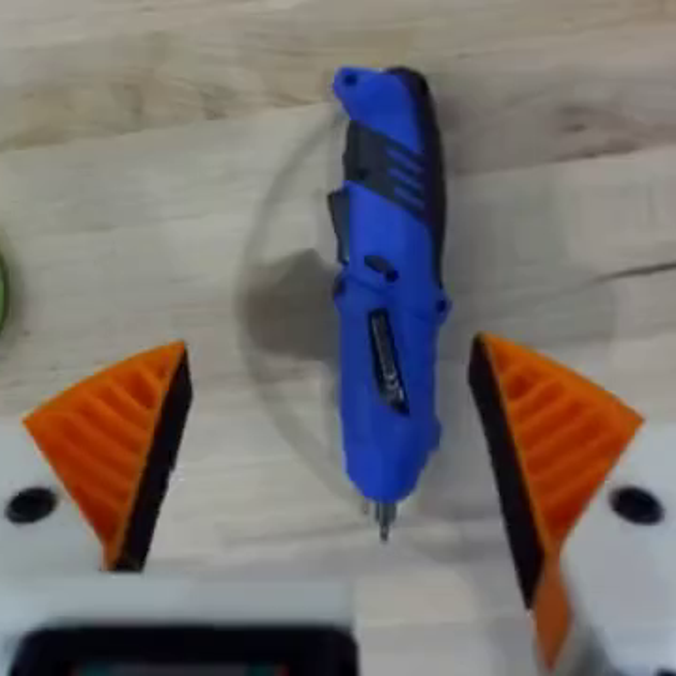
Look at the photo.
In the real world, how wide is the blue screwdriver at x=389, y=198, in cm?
5.3 cm.
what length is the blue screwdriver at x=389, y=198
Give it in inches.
8.0 in.
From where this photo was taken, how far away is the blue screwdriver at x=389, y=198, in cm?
31.3 cm.
